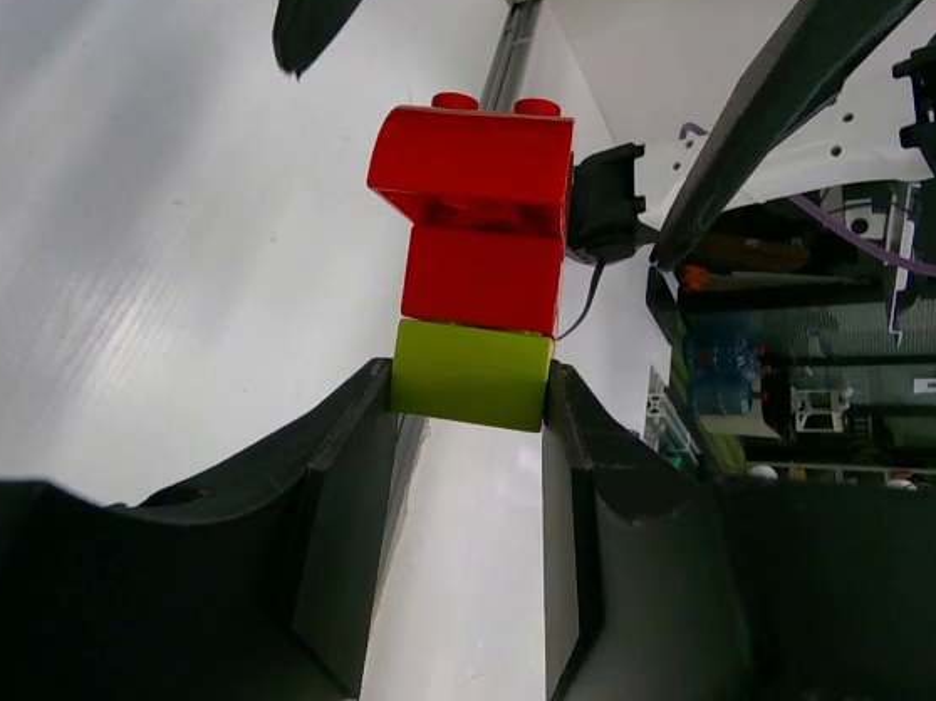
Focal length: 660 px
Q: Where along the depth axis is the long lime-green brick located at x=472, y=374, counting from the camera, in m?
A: About 0.129 meters.
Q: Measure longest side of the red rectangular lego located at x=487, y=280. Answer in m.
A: About 0.030 meters.
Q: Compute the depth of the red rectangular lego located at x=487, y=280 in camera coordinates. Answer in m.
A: About 0.128 meters.
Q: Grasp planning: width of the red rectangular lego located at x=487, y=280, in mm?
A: About 18 millimeters.
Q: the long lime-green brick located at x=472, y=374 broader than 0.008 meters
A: Yes.
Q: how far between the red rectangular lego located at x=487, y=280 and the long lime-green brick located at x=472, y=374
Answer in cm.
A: About 1.9 centimeters.
